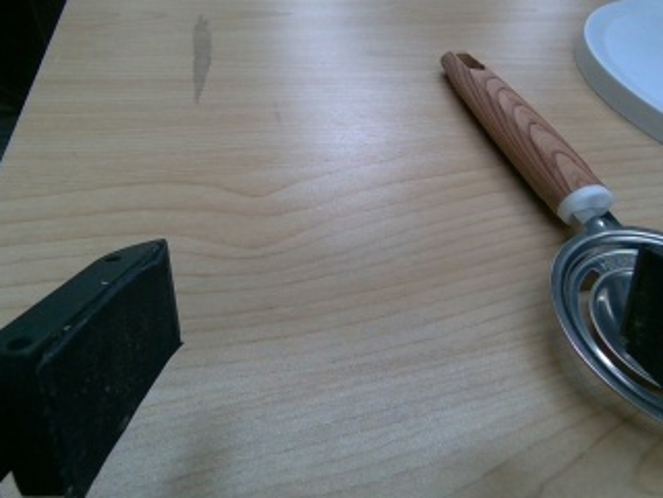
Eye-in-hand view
### Gust hitting the steel egg separator on its centre-facing side: would it move left or right in the photo?
a) right b) left
a)

### To slide the steel egg separator away from the centre of the photo, which side of it should I push, left or right?
a) left b) right
a)

